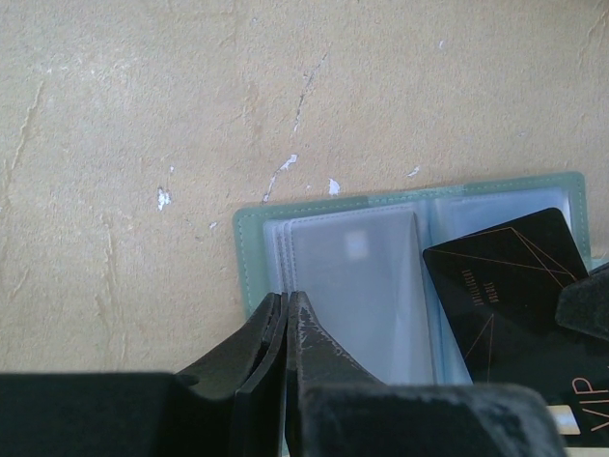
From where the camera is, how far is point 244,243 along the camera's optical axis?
173 mm

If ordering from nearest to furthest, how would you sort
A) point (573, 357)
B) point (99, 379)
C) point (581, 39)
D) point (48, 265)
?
point (99, 379) → point (573, 357) → point (48, 265) → point (581, 39)

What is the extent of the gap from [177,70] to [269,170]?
0.056 m

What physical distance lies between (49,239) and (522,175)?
0.206 m

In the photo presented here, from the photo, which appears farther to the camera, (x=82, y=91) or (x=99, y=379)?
(x=82, y=91)

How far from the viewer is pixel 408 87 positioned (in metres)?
0.183

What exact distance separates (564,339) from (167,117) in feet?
0.561

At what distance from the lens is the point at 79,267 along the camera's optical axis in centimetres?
16.6

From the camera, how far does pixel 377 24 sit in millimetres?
181

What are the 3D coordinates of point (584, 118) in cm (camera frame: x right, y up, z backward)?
(13.3, 5.2, -19.4)

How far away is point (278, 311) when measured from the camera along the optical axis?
0.119 m

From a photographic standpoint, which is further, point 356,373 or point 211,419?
point 356,373

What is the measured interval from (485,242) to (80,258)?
15.6 centimetres

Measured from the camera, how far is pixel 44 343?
16.5 centimetres

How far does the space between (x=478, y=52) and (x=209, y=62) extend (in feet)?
0.393

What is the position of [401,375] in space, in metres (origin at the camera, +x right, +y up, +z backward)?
(0.042, -0.062, -0.175)

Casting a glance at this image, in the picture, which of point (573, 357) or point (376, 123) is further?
point (376, 123)

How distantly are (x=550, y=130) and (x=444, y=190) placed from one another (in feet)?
0.199

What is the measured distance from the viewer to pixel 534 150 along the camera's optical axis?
19.1cm

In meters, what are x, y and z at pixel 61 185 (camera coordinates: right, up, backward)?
(-0.097, 0.017, -0.166)

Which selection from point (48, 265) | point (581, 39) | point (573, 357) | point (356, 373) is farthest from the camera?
point (581, 39)

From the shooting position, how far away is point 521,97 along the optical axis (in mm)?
190

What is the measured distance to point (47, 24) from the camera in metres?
0.165
